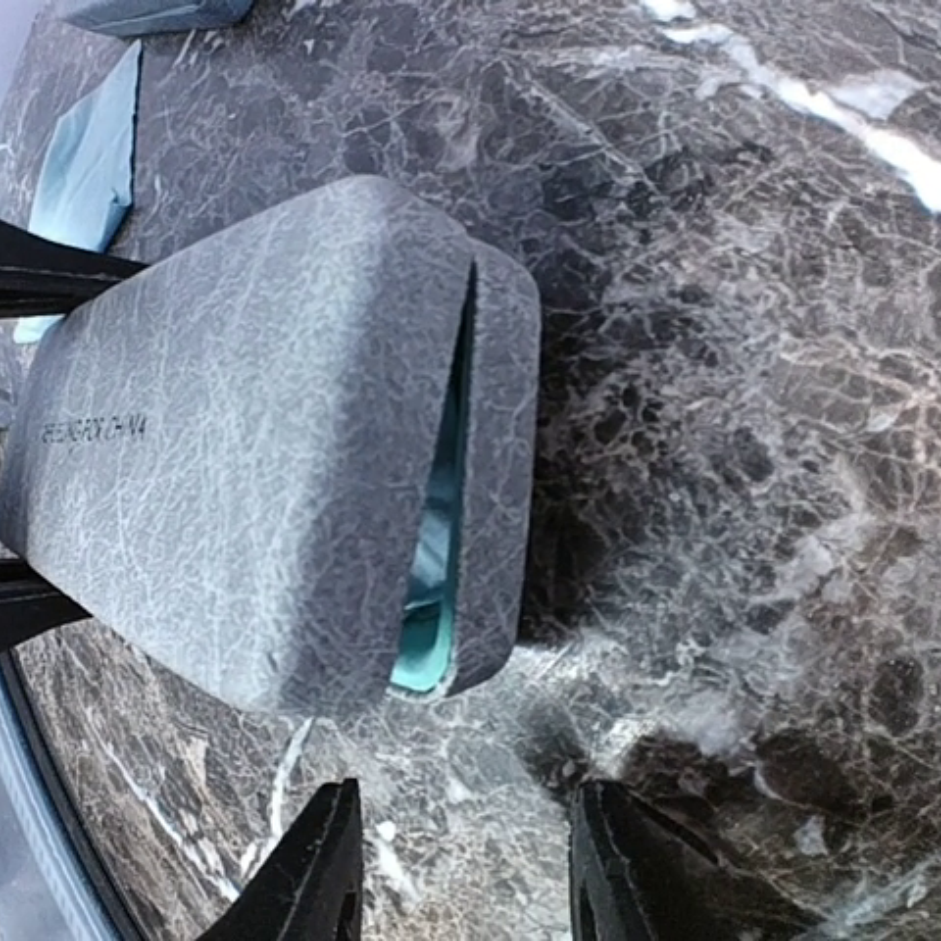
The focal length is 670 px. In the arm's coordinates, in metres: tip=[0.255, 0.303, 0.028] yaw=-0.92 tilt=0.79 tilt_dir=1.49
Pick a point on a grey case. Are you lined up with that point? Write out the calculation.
Grey case: at (222, 449)
Where the gripper would land, going straight down: (530, 776)
Error right in the picture ~ -0.012 m
Error up in the picture ~ 0.053 m
Picture right, in the arm's axes = (cos(yaw), sin(yaw)) = (cos(-0.92), sin(-0.92)) = (0.606, -0.796)
Picture up, in the arm's axes = (-sin(yaw), cos(yaw)) = (0.796, 0.606)
Move = error right * picture right + error up * picture up = -0.012 * (0.606, -0.796) + 0.053 * (0.796, 0.606) = (0.035, 0.042) m
Target = tip + move = (0.255, 0.303) + (0.035, 0.042) = (0.290, 0.345) m
Distance to move = sqrt(0.035**2 + 0.042**2) = 0.055 m
Lined up (within 0.02 m)? 0.055 >= 0.02, so no
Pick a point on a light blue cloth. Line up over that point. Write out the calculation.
Light blue cloth: at (83, 197)
Where the gripper would land, going straight down: (530, 776)
Error right in the picture ~ -0.220 m
Error up in the picture ~ 0.180 m
Picture right, in the arm's axes = (cos(yaw), sin(yaw)) = (cos(-0.92), sin(-0.92)) = (0.606, -0.796)
Picture up, in the arm's axes = (-sin(yaw), cos(yaw)) = (0.796, 0.606)
Move = error right * picture right + error up * picture up = -0.220 * (0.606, -0.796) + 0.180 * (0.796, 0.606) = (0.010, 0.284) m
Target = tip + move = (0.255, 0.303) + (0.010, 0.284) = (0.265, 0.587) m
Distance to move = sqrt(0.010**2 + 0.284**2) = 0.284 m
Lined up before moving (within 0.02 m)? 0.284 >= 0.02, so no
